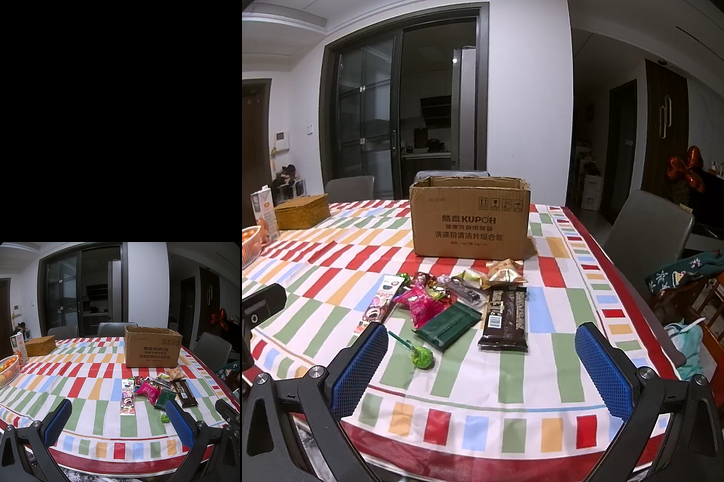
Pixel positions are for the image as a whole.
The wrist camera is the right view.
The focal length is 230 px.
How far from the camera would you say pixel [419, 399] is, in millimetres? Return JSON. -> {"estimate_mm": 191}
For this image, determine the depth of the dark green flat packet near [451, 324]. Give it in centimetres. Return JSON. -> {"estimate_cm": 29.3}
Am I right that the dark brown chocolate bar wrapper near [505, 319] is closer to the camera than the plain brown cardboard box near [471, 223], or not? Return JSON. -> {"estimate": true}
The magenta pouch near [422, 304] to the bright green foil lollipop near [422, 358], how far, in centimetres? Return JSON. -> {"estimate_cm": 9.1}
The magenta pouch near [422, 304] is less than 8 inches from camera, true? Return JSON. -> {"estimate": false}
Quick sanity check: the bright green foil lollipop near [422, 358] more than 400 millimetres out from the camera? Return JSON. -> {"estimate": false}
